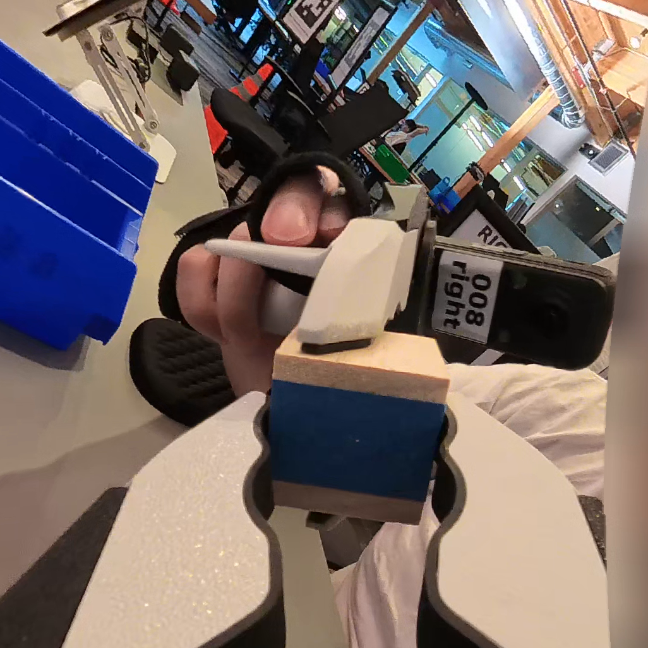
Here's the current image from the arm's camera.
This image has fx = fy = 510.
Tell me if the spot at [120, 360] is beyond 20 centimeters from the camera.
yes
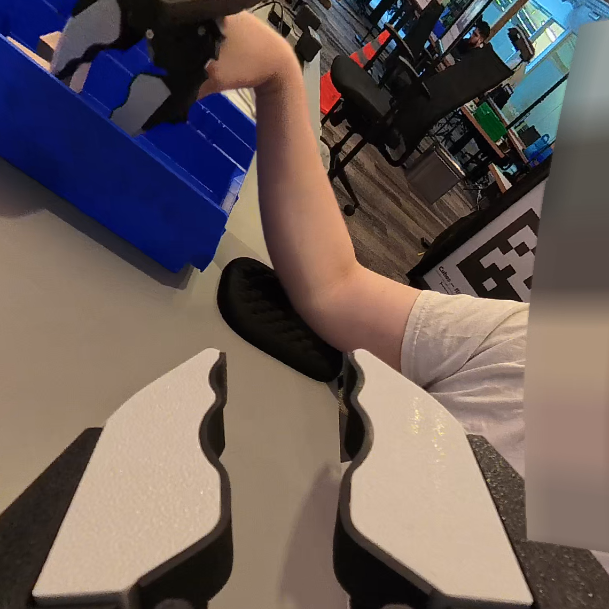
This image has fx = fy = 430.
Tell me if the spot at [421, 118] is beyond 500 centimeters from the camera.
no
